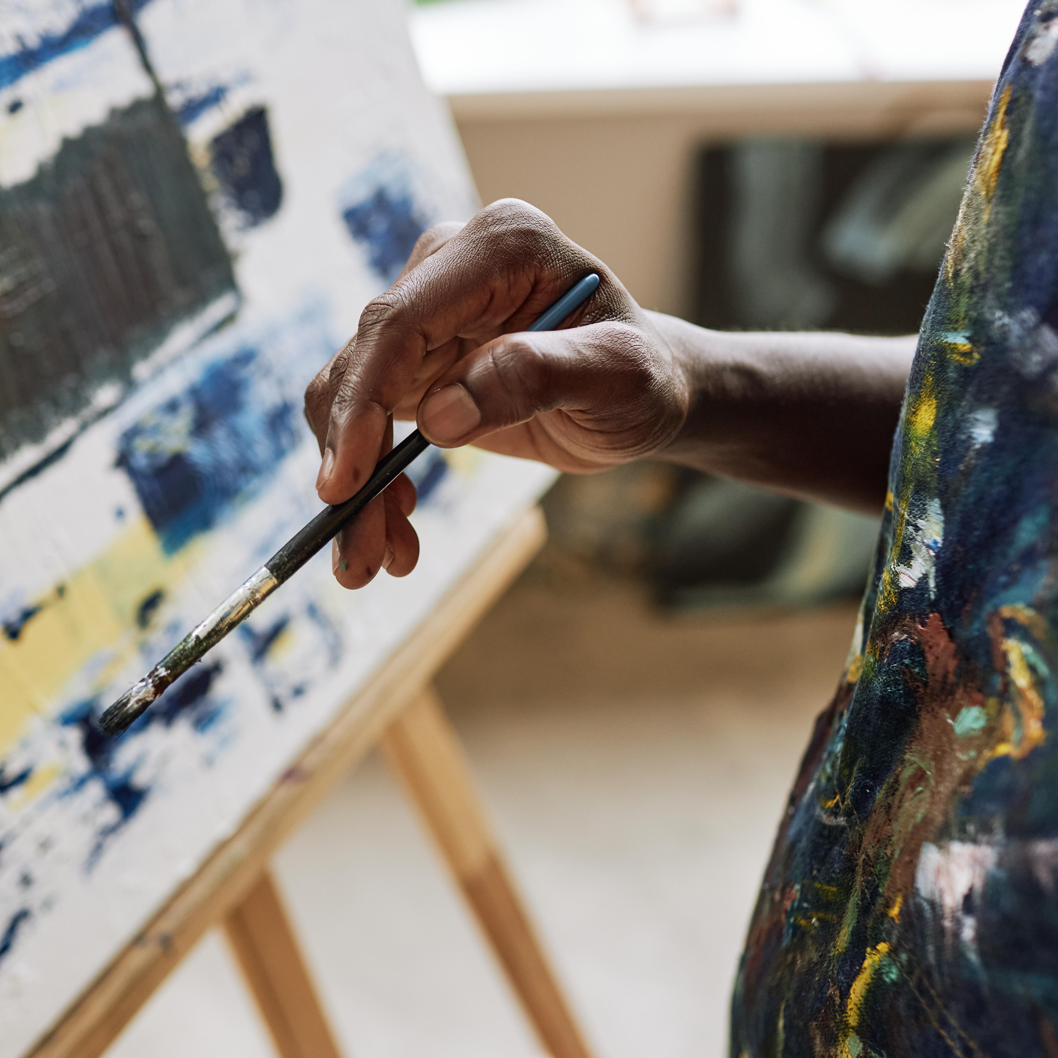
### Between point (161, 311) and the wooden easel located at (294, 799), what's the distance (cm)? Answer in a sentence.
Point (161, 311) and the wooden easel located at (294, 799) sit about 19.8 cm from each other.

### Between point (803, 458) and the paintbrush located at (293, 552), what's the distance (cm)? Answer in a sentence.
Point (803, 458) and the paintbrush located at (293, 552) sit about 18.9 cm from each other.

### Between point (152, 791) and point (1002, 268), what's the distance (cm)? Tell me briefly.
Point (152, 791) and point (1002, 268) sit about 33.4 cm from each other.

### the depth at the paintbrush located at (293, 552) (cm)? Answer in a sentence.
The paintbrush located at (293, 552) appears at a camera distance of 41.1 cm.

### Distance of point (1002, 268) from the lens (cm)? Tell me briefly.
The z-distance from the camera to point (1002, 268) is 35.1 cm.

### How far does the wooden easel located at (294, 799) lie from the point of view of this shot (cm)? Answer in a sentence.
Seen from the camera, the wooden easel located at (294, 799) lies at a depth of 56.3 cm.

